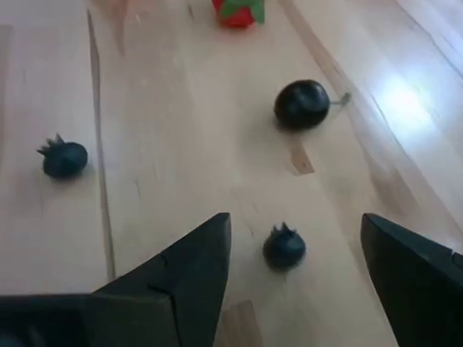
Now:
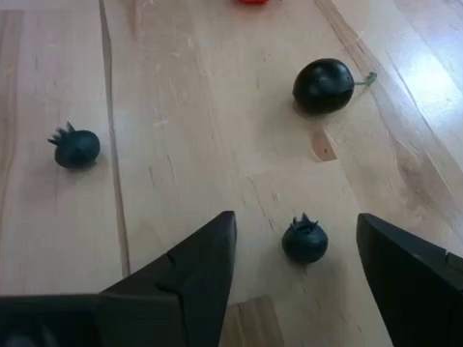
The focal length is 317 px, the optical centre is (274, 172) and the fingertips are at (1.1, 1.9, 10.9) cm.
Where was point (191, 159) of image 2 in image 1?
[176, 171]
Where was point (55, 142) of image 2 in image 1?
[43, 153]
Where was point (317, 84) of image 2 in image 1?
[296, 103]
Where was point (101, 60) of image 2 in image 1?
[88, 75]
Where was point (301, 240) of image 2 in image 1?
[281, 247]
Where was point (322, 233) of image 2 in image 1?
[300, 240]
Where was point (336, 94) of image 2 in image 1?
[314, 112]
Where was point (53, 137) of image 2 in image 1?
[42, 148]
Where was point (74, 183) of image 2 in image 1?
[61, 192]
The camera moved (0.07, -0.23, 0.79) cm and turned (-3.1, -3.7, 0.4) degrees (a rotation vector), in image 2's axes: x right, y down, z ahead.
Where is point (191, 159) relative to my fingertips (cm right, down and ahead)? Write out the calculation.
Match in image 1: (176, 171)
Lens distortion: small
With the camera's turn undone = (176, 171) rotated by (3.1, 3.7, -0.4) degrees = (198, 155)
Parallax in x = 198 - 191 = 7 px, too small to triangulate
Depth ~ 12.5 cm
Right of the camera = (x - centre x) * depth / focal length = (191 - 274) * 12.5 / 317 = -3.3 cm
Down from the camera = (y - centre y) * depth / focal length = (159 - 172) * 12.5 / 317 = -0.5 cm
Offset = (right, down, depth) - fingertips = (-3.3, -0.5, 12.5) - (1.1, 1.9, 10.9) = (-4.4, -2.4, 1.6) cm
Between the fingers? no
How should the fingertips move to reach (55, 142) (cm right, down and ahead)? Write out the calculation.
Match in image 1: (43, 153)
Lens distortion: small
With the camera's turn undone = (43, 153) rotated by (3.1, 3.7, -0.4) degrees = (72, 138)
Parallax in x = 72 - 55 = 17 px
Pixels from centre = 72 - 274 = -202 px
Depth = (focal length * move right - pixels from centre * move ahead) / parallax = (317 * 0.07 - (-202) * 0.79) / 17 = (22.19 - (-159.58)) / 17 = 181.77 / 17 = 10.7 cm
Right of the camera = (x - centre x) * depth / focal length = (55 - 274) * 10.7 / 317 = -7.4 cm
Down from the camera = (y - centre y) * depth / focal length = (142 - 172) * 10.7 / 317 = -1.0 cm
Offset = (right, down, depth) - fingertips = (-7.4, -1.0, 10.7) - (1.1, 1.9, 10.9) = (-8.5, -2.9, -0.2) cm
Between the fingers? no
